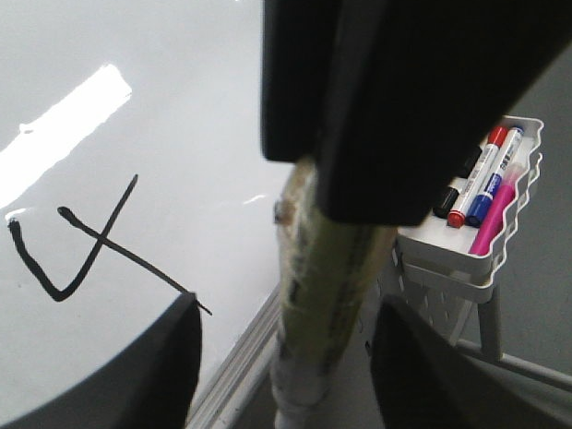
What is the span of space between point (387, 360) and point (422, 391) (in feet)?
0.07

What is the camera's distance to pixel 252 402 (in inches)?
8.10

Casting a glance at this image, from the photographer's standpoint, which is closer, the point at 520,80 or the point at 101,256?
the point at 520,80

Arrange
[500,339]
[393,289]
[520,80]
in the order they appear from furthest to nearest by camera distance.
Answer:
[500,339] > [393,289] > [520,80]

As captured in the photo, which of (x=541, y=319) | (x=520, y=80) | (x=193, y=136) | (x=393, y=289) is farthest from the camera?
(x=541, y=319)

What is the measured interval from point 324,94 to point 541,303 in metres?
1.28

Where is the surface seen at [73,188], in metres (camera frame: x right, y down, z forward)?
(-0.099, -0.012, 0.213)

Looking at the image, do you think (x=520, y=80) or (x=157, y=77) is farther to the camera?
(x=157, y=77)

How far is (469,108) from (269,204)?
185mm

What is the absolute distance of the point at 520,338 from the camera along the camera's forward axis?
3.653 ft

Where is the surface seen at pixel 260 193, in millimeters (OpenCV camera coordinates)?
(-14, -12, 246)

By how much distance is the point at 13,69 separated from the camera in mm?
223

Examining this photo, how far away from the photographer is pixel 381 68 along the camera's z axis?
0.06 metres

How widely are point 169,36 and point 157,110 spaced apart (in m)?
0.05

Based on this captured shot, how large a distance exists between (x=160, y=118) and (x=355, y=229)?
0.19 metres

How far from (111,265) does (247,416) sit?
0.09 meters

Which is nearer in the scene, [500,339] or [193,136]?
[193,136]

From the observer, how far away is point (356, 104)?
0.06 meters

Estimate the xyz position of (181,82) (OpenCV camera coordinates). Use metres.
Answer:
(-0.059, -0.074, 0.254)

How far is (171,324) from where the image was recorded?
0.09 m

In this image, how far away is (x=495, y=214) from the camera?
0.43m

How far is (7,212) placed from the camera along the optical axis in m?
0.20

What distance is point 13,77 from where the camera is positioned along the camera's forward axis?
0.22 m
